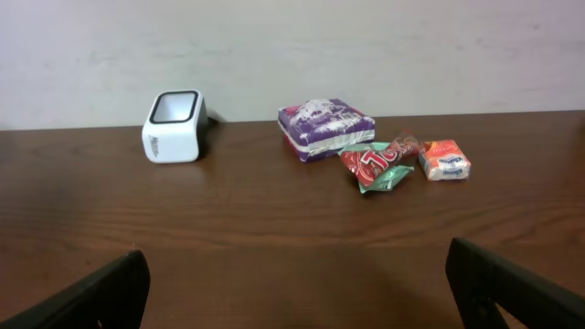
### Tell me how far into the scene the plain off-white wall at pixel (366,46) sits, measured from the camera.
I'd say 54.4 cm.

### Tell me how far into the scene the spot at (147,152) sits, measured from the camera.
I'd say 48.3 cm.

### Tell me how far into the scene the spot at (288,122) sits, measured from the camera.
I'd say 49.0 cm.

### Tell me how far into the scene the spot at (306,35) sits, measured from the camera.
I'd say 53.7 cm.

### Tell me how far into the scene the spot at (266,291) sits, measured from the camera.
I'd say 27.8 cm.

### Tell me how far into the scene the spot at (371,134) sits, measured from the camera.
I'd say 47.9 cm.

